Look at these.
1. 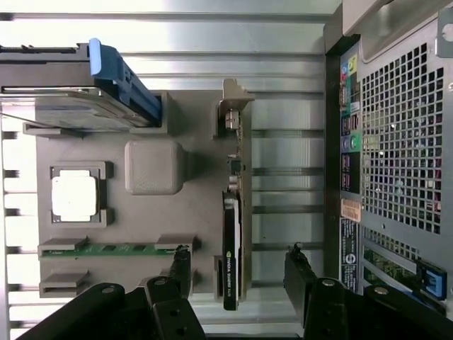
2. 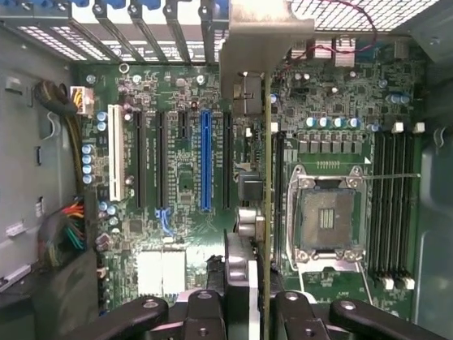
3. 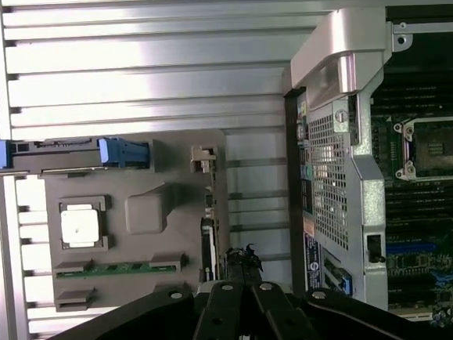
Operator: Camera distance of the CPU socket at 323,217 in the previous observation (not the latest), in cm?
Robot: 30.7 cm
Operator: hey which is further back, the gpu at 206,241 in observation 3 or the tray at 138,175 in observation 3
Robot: the tray
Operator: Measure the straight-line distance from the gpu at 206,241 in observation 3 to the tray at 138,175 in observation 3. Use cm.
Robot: 12.6 cm
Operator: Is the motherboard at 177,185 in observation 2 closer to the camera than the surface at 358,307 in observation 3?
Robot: nope
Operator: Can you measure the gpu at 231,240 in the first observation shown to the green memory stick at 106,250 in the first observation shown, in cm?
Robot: 13.2 cm
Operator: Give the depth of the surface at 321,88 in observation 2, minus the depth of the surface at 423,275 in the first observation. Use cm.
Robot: 13.6 cm
